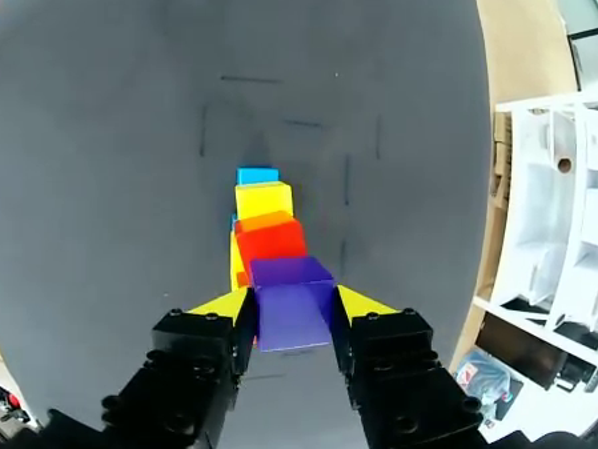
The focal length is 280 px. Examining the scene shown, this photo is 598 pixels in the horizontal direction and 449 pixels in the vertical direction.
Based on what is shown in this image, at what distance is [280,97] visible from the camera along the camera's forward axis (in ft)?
0.734

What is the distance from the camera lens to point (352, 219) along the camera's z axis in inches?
10.34

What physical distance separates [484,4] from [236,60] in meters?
1.776

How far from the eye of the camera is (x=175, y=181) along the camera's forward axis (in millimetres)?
217

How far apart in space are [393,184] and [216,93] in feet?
0.611

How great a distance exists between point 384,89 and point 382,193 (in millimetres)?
103

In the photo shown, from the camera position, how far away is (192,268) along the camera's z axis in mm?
234

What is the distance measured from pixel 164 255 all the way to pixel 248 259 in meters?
0.142

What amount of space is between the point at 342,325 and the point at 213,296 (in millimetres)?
184

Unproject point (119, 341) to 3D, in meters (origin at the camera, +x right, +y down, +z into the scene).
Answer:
(-0.183, 0.127, 0.230)

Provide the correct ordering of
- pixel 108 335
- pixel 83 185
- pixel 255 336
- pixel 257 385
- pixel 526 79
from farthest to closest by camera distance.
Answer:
pixel 526 79 > pixel 257 385 > pixel 108 335 > pixel 83 185 > pixel 255 336

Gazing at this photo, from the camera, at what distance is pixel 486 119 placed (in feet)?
0.934

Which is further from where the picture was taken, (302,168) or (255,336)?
(302,168)

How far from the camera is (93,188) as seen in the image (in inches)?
7.79

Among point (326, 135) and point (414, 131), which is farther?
point (414, 131)

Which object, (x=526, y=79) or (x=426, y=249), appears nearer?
(x=426, y=249)

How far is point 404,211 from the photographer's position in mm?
276

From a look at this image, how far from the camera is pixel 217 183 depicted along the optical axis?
0.741ft

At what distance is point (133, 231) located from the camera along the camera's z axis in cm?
21.5

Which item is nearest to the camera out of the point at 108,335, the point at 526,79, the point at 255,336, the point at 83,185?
the point at 255,336

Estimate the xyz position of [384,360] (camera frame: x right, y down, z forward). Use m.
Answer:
(0.023, 0.038, 0.069)

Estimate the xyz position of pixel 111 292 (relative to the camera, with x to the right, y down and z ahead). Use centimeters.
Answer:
(-17.6, 7.0, 21.9)

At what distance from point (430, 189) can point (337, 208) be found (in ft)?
0.365
